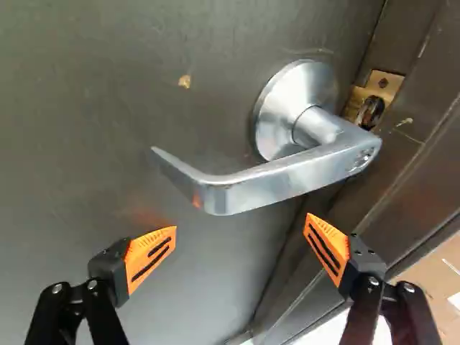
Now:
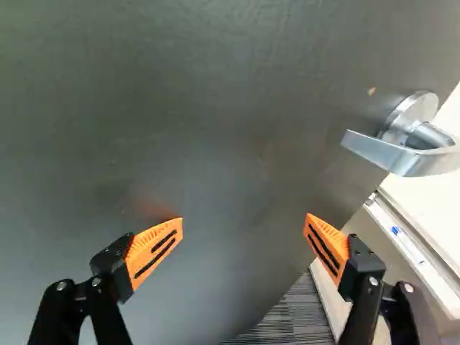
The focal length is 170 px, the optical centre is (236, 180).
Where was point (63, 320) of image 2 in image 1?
on the gripper
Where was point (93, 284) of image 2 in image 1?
on the gripper
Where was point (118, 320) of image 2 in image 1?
on the gripper
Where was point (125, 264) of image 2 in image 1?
on the gripper
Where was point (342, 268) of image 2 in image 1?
on the gripper
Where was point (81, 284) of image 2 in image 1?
on the gripper
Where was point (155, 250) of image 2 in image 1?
on the gripper
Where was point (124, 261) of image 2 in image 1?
on the gripper
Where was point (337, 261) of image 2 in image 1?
on the gripper
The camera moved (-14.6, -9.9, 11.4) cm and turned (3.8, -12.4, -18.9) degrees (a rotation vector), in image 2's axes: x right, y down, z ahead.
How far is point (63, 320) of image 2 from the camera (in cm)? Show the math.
Same point in image 1: it moves with the camera, so can't triangulate
Depth ≈ 7.8 cm
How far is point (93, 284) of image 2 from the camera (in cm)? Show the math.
Same point in image 1: it moves with the camera, so can't triangulate
Depth ≈ 9.6 cm
